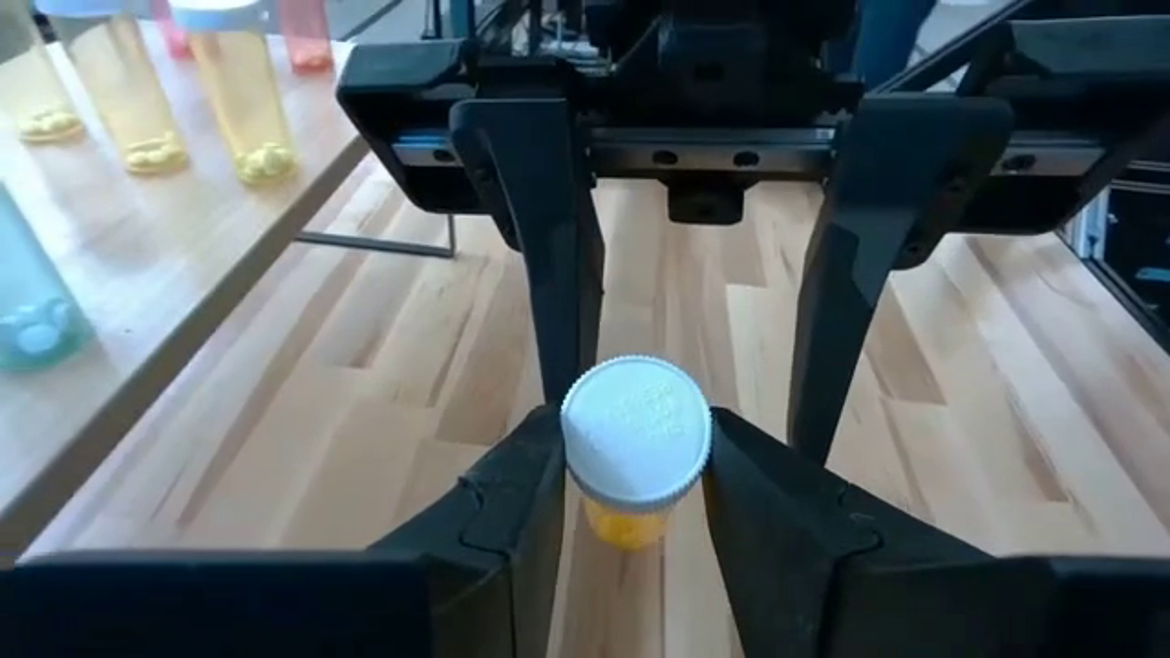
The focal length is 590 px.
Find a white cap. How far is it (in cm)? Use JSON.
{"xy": [635, 412], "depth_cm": 9.8}
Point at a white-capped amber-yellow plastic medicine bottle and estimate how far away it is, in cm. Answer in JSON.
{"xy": [106, 39], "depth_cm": 19.7}
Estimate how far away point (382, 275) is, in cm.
42.2
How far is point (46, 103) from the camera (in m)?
0.23
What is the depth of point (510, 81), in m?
0.15
